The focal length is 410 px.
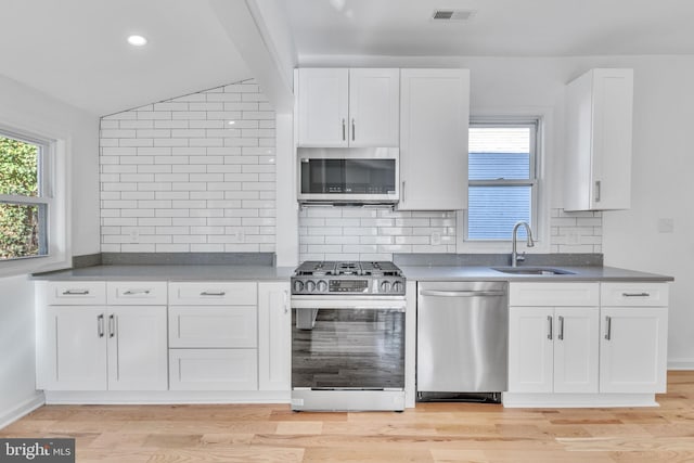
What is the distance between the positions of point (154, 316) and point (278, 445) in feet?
3.91

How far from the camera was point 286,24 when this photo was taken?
9.19 ft

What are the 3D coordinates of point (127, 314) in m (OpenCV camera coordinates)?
(-1.47, 0.56, 2.78)

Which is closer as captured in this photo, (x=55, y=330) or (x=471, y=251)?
(x=55, y=330)

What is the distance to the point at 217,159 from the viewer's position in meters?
3.45

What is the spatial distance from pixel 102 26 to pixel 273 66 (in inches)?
38.7

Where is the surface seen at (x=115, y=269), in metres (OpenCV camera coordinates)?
(-1.75, 0.29, 3.13)

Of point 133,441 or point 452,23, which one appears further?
point 452,23

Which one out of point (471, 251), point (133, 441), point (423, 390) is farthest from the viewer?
point (471, 251)

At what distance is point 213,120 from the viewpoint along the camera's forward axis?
344 cm

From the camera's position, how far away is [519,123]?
352cm

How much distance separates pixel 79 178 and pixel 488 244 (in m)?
3.32

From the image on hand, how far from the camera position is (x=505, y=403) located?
283 cm

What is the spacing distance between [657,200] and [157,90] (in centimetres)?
416

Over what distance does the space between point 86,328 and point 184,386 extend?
2.51 ft

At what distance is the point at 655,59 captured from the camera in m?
3.42

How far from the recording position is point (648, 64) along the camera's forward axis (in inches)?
135

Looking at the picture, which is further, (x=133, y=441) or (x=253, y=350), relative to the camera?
(x=253, y=350)

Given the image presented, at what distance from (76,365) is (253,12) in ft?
8.23

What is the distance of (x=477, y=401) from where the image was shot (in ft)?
9.43

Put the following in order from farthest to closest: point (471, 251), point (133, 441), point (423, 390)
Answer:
1. point (471, 251)
2. point (423, 390)
3. point (133, 441)

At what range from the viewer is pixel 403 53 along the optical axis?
3389mm

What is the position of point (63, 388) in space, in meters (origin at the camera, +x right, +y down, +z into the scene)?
(-1.90, 1.05, 2.77)
